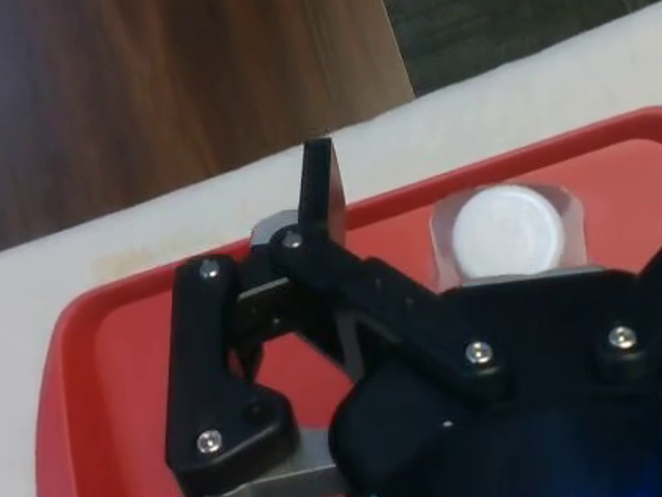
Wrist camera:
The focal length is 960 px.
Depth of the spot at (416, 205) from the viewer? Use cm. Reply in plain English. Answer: Roughly 49.9 cm.
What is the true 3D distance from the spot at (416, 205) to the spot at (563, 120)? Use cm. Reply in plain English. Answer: About 8.9 cm, straight-line.
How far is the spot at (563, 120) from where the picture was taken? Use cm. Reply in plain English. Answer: Roughly 49.7 cm from the viewpoint.
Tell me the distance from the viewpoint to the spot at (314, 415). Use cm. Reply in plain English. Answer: Maybe 48.8 cm.
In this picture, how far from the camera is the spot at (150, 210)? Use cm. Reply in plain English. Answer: Around 53.2 cm.
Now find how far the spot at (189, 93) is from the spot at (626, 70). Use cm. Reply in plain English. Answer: Looks like 24.6 cm.
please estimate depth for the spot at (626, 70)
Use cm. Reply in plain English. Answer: Close to 49.6 cm.
